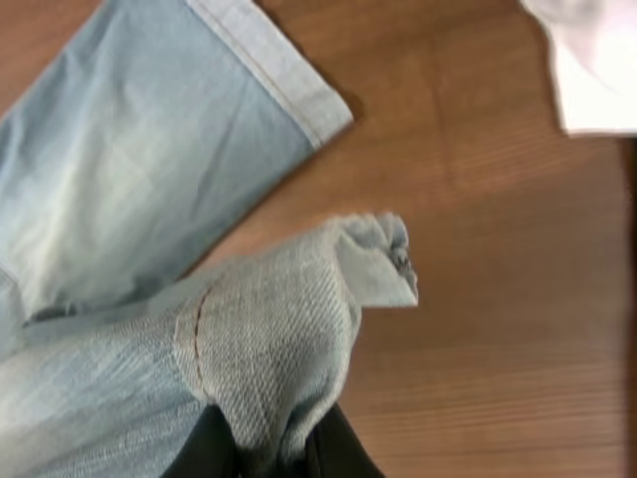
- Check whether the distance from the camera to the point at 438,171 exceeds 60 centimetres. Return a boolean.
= false
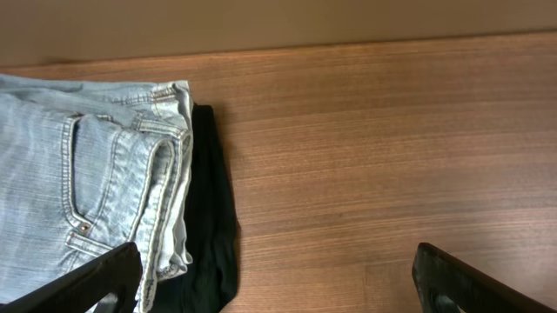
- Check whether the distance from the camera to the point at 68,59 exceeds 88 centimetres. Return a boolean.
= false
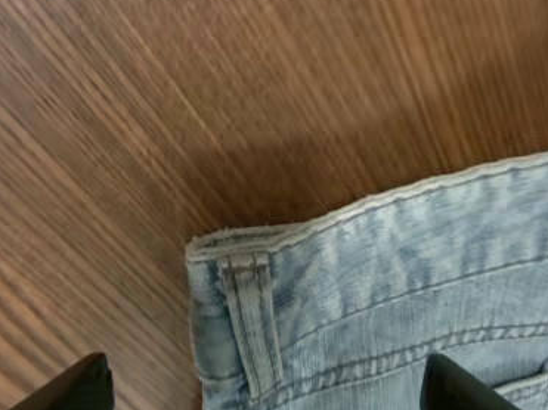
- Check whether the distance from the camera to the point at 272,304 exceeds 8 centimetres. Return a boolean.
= true
